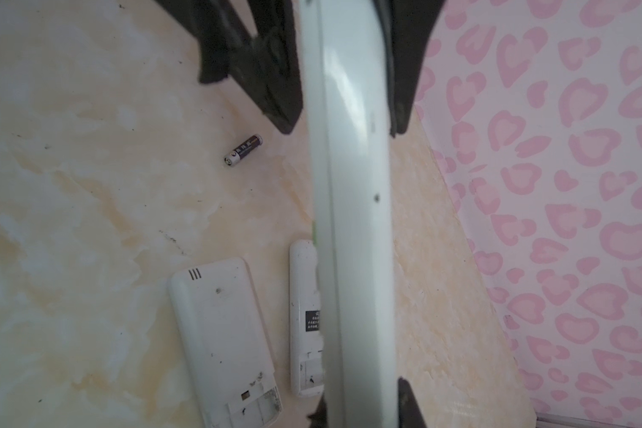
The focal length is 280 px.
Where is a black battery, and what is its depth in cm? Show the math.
Pixel: (244, 151)
Edges: (225, 164), (260, 136)
Apparent size = sqrt((260 - 225)^2 + (164 - 136)^2) = 45 px
Real size ≈ 4.2 cm
Depth = focal length * real size / apparent size = 280 * 4.2 / 45 = 26.1 cm
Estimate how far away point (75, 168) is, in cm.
18.1
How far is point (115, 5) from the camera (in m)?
0.216
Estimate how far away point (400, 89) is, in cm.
7.4
